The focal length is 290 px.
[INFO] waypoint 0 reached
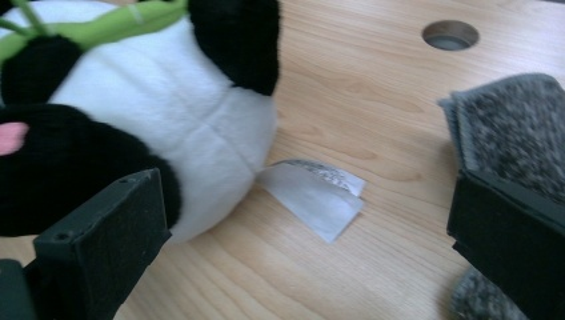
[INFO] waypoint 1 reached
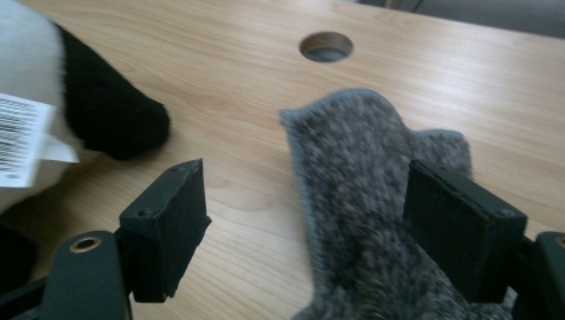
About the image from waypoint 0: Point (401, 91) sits 0.244 m from the camera.
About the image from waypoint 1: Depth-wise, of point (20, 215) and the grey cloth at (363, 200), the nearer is the grey cloth at (363, 200).
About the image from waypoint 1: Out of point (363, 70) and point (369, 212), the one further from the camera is point (363, 70).
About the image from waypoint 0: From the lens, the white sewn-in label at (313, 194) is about 0.201 m away.
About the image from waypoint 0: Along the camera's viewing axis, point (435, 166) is 0.200 m out.
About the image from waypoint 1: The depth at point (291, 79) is 0.245 m.
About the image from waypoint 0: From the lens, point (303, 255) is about 0.179 m away.
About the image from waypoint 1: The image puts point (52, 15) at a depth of 0.346 m.
